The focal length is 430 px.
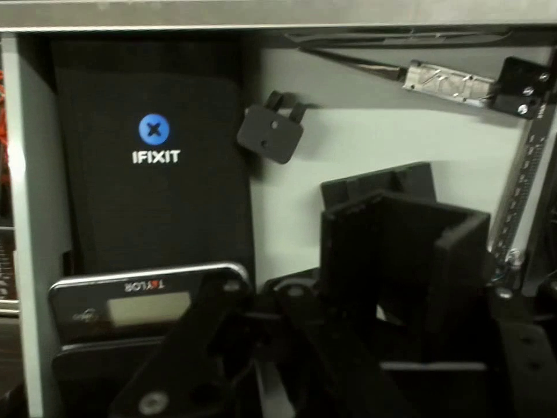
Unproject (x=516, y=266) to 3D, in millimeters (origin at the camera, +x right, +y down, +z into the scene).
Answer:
(174, 42, 306)

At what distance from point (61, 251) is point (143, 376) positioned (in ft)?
0.918

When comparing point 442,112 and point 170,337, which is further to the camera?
point 442,112

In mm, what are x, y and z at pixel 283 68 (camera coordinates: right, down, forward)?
(4, -103, 312)

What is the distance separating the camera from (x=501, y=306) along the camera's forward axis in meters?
0.115

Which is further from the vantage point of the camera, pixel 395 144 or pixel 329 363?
pixel 395 144

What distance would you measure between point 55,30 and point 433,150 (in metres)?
0.262

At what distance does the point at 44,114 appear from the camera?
12.29 inches

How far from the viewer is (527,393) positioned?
0.076 m

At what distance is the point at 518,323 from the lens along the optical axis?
101 millimetres

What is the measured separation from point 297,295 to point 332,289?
0.034 feet

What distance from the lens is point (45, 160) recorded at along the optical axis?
315 mm

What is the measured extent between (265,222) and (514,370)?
0.258 m

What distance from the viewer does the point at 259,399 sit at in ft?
1.058

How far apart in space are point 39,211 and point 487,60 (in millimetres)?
335

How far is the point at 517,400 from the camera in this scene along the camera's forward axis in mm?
74

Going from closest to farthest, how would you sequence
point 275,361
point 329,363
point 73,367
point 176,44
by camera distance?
point 329,363, point 275,361, point 176,44, point 73,367

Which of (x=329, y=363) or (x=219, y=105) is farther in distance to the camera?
(x=219, y=105)

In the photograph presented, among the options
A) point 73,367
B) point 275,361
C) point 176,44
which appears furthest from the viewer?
point 73,367

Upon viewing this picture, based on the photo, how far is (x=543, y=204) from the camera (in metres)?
0.298

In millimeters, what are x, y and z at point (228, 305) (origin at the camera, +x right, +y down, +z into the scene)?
(-14, 26, 115)

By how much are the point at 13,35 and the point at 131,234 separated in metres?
0.147

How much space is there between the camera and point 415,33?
10.29 inches
